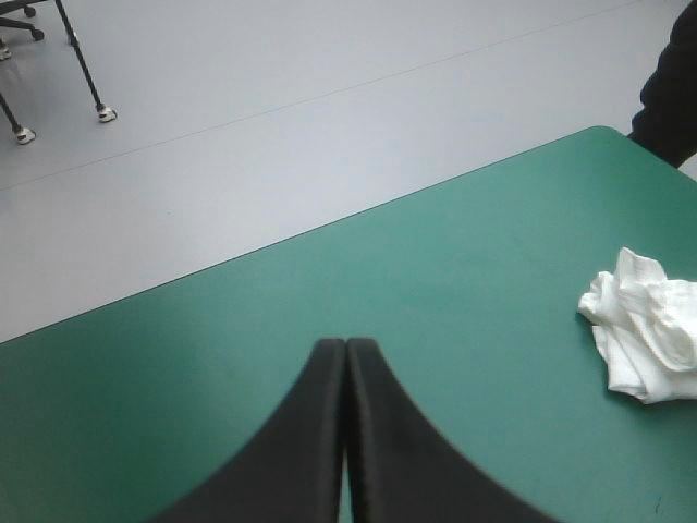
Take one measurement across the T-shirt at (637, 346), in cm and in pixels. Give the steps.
True size ≈ 17.2 cm
Opposite edges: (637, 255), (637, 399)
Size in pixels = 399 − 255 = 144 px
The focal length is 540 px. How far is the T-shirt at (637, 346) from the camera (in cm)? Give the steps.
Depth = focal length × true size / size in pixels = 540 × 17.2 / 144 = 64.5 cm
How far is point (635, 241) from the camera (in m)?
0.764
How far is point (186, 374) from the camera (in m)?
0.646
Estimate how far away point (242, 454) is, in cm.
7.2
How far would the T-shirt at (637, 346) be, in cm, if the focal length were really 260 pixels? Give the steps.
Depth = focal length × true size / size in pixels = 260 × 17.2 / 144 = 31.1 cm
